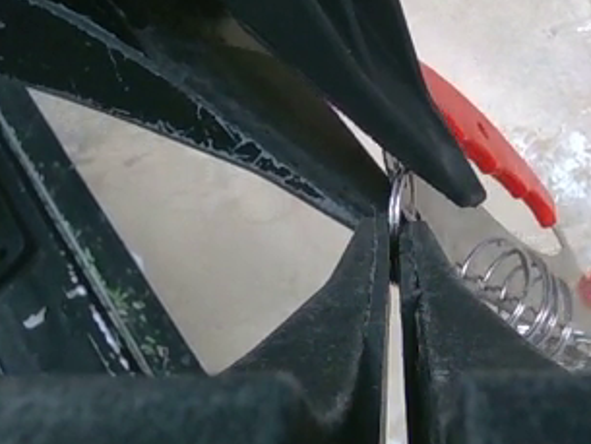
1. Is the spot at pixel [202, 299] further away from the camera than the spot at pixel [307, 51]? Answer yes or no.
Yes.
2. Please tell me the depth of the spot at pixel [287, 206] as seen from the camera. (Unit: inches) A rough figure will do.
Approx. 16 inches.
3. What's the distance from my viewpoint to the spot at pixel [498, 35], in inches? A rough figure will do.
Approx. 14 inches.
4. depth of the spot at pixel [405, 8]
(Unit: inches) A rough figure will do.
Approx. 15 inches.
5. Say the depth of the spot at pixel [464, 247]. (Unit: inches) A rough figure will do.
Approx. 7 inches.
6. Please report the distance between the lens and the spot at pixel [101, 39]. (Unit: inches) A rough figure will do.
Approx. 5 inches.
